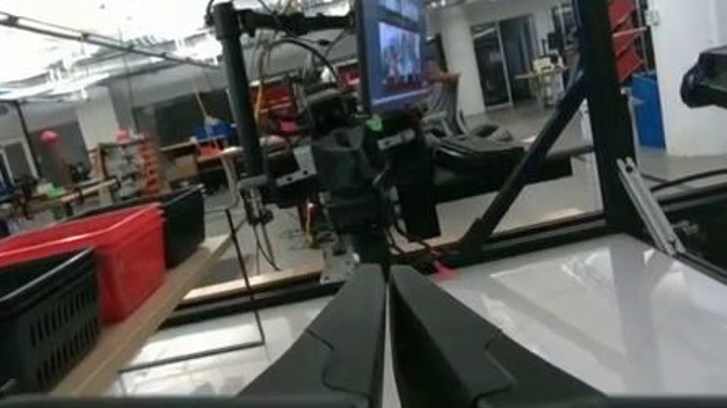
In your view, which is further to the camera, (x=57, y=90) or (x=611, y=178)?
(x=57, y=90)

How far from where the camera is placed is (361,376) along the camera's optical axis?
62 mm

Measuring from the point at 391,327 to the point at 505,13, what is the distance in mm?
4638

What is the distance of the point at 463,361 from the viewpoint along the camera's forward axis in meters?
0.067

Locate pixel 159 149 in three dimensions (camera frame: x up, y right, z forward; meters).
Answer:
(0.469, -1.751, 4.433)

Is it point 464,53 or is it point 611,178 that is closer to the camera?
point 611,178

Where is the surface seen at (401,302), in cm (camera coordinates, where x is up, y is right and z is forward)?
(-1.6, 0.6, 8.8)

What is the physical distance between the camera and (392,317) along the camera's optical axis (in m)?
0.093

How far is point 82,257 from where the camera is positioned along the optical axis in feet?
1.195

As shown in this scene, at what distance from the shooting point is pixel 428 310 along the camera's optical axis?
83 mm

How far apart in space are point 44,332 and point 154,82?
182.19 inches

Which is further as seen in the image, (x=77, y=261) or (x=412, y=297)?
(x=77, y=261)

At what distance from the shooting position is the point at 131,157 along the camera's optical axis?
435.8cm

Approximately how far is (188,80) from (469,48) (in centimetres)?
240.9

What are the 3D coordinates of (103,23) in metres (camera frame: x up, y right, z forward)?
(1.552, -2.234, 4.387)

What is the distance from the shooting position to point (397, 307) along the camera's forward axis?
90mm

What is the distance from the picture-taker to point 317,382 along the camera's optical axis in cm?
6.0

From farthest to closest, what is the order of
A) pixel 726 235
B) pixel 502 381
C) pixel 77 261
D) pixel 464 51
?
pixel 464 51 → pixel 726 235 → pixel 77 261 → pixel 502 381

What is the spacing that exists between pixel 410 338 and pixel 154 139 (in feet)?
15.736

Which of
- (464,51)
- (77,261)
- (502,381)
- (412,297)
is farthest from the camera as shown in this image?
(464,51)

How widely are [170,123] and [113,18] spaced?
1.013 metres

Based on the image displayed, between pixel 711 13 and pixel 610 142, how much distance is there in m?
3.249

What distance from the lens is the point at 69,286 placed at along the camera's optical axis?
0.346 metres
